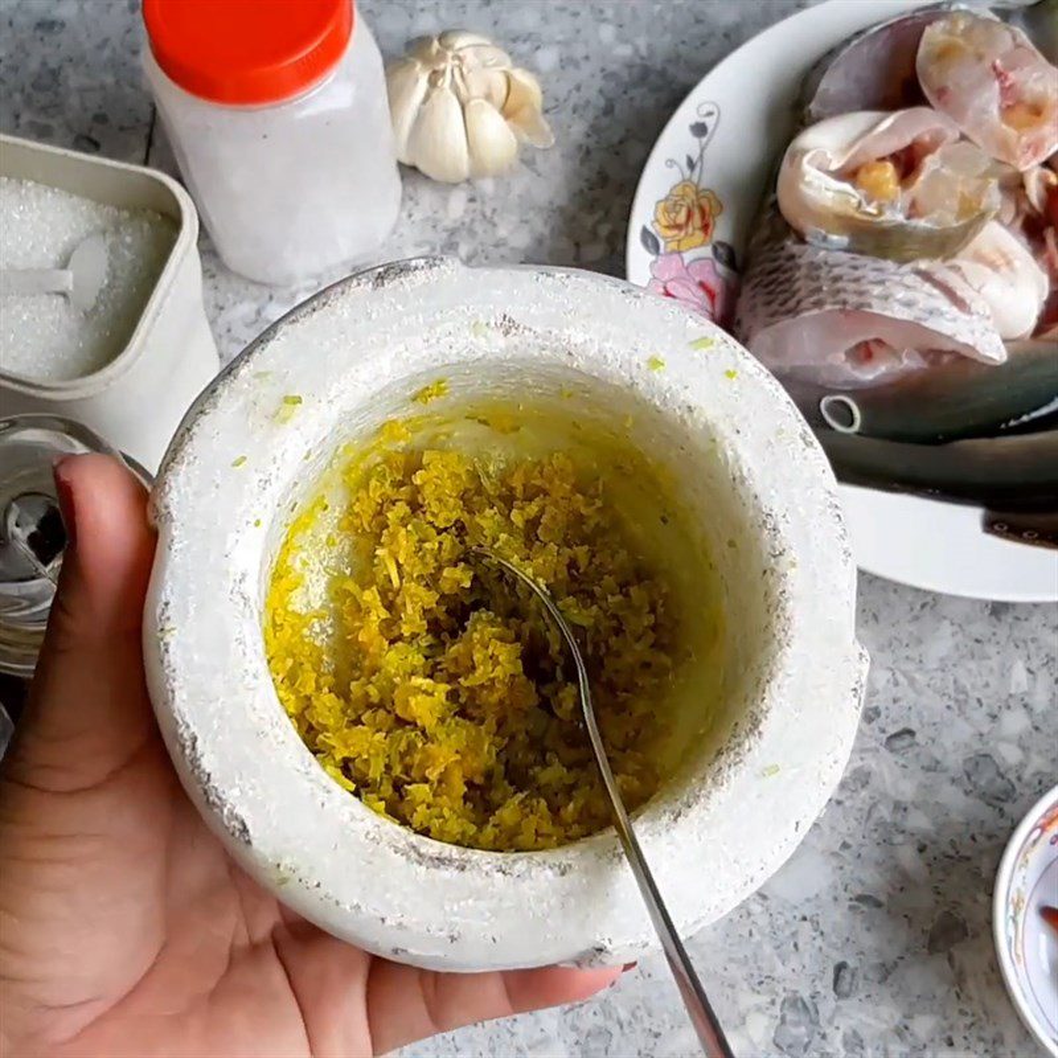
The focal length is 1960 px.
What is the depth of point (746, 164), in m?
0.570
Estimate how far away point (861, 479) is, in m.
0.534
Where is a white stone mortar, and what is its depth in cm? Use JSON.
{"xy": [716, 476], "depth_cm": 41.0}
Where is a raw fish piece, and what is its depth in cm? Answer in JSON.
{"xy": [849, 315], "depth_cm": 54.4}
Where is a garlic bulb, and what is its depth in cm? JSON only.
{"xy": [463, 107], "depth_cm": 56.3}
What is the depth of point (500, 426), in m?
0.441
